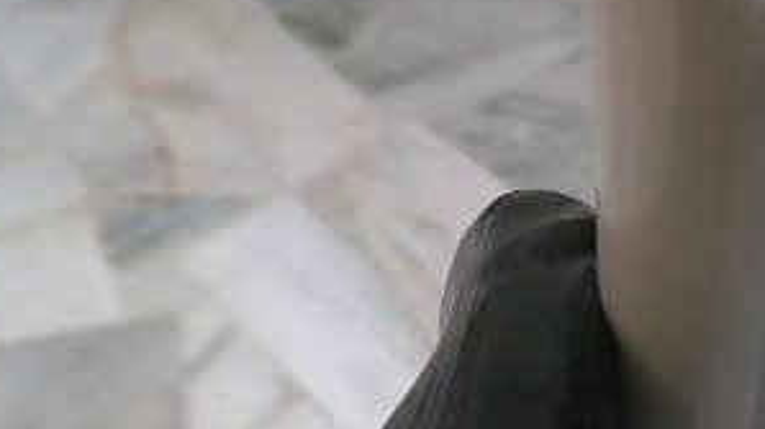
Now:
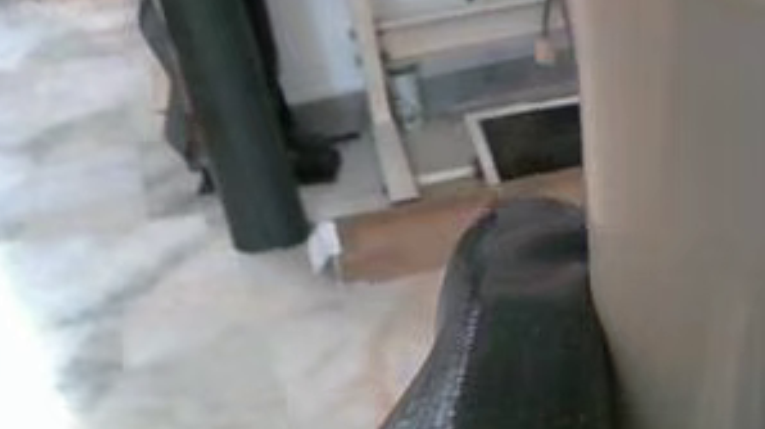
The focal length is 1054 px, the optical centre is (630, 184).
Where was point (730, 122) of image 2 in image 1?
moved
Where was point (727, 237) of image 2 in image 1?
moved
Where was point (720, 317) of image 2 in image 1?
moved
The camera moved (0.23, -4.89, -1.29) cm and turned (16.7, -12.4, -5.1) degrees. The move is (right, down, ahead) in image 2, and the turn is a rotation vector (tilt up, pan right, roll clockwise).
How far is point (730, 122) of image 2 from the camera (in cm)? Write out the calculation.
Same point in image 1: it moved, so can't triangulate
Estimated depth ~ 6.2 cm
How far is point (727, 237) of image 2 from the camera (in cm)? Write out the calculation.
Same point in image 1: it moved, so can't triangulate
Estimated depth ~ 6.6 cm
